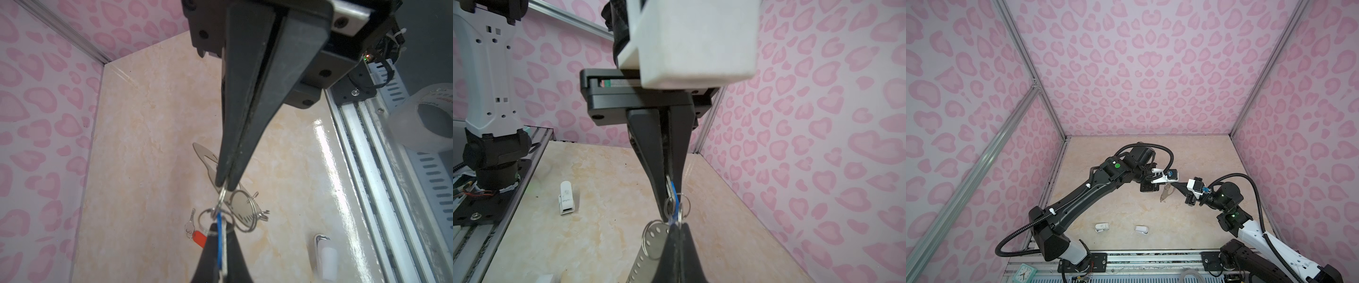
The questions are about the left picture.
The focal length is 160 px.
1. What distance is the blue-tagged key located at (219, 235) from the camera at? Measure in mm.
roughly 80 millimetres
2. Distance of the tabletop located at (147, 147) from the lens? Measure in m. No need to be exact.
roughly 0.47 metres
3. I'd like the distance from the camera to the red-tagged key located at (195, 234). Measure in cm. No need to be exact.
roughly 36 centimetres
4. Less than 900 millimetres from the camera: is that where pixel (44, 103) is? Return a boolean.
true
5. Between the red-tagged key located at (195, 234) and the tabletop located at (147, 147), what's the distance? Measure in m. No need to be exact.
roughly 0.26 metres
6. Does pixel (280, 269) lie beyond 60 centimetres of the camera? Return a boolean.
false
